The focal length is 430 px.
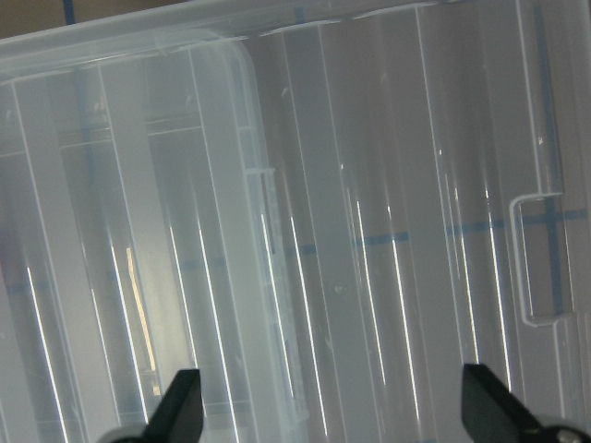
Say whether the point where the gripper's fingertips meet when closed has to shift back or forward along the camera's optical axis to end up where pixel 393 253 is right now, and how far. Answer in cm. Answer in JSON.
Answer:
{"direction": "forward", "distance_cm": 30.6}

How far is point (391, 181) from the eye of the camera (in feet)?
1.500

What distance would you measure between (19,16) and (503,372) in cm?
64.7

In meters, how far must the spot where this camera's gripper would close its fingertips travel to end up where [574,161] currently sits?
0.423

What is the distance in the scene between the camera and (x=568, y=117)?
0.446 meters

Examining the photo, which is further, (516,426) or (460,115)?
(460,115)

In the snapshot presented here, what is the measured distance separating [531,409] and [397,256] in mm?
236

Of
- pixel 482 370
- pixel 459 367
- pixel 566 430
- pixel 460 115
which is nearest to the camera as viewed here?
pixel 566 430

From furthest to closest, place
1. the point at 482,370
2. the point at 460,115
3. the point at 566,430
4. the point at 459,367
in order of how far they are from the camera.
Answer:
the point at 459,367, the point at 460,115, the point at 482,370, the point at 566,430

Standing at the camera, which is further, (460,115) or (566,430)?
(460,115)

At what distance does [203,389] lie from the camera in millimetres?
482

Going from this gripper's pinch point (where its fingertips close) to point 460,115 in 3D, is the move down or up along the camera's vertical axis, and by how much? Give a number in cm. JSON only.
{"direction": "up", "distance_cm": 17.0}

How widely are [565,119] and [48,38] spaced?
1.596ft

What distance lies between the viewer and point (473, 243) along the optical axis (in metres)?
0.464

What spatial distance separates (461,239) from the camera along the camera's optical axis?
0.463 metres

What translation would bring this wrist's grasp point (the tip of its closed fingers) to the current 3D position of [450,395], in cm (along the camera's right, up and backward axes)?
(16.2, -13.8, -32.4)

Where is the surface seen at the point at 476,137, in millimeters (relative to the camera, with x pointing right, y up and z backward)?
(188, 90, -450)

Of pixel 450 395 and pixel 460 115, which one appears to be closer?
pixel 460 115

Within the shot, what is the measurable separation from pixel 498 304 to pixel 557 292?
65 mm

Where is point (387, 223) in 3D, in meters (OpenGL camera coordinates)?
(0.098, -0.001, -0.463)

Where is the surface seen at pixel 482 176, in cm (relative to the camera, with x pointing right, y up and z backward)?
(19.7, 4.9, -45.5)

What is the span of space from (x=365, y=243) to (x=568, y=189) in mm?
222

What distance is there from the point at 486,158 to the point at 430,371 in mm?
243

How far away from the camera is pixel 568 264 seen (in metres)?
0.464

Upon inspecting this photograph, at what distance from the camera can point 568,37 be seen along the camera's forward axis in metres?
0.435

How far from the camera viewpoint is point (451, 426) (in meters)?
0.489

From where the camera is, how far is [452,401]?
1.593 feet
